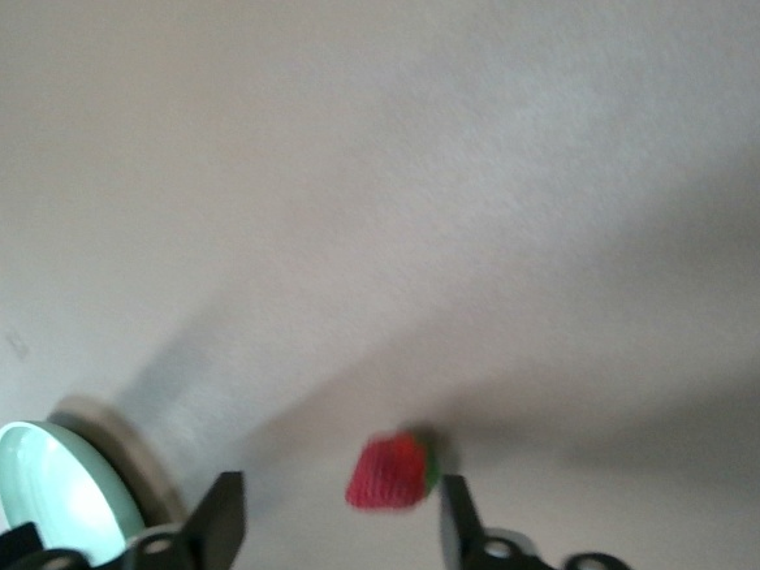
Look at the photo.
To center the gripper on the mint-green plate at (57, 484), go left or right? Left
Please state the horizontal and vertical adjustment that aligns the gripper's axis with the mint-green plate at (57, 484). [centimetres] Left 24.6 cm, down 10.5 cm
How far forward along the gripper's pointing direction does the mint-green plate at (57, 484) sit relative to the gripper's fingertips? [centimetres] 23.1 cm
